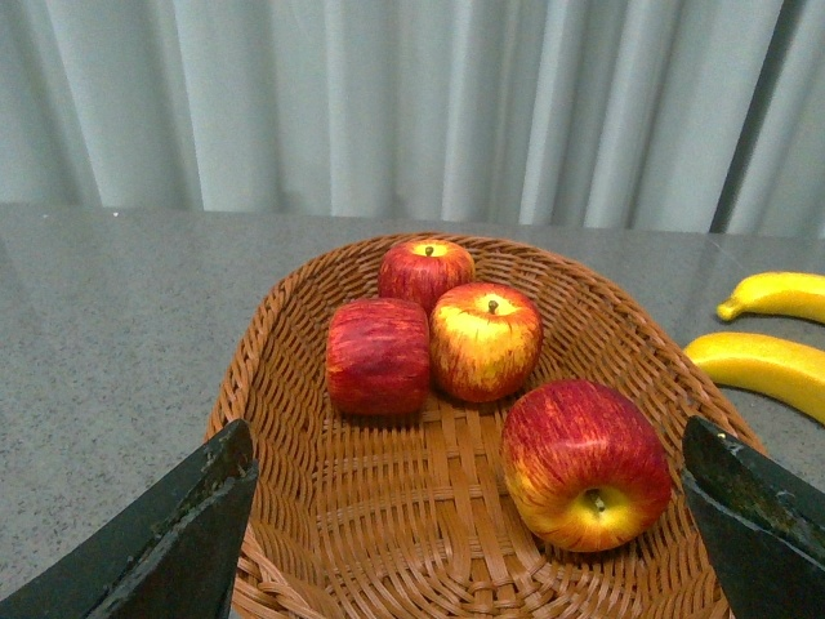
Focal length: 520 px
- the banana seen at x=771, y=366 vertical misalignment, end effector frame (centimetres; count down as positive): +13
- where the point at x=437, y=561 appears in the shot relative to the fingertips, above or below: below
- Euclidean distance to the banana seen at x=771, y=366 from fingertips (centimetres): 34
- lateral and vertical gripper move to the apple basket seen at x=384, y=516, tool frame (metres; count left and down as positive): +0.02, +0.14
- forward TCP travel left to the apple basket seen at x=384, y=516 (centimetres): 9
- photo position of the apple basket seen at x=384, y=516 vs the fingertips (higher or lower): lower
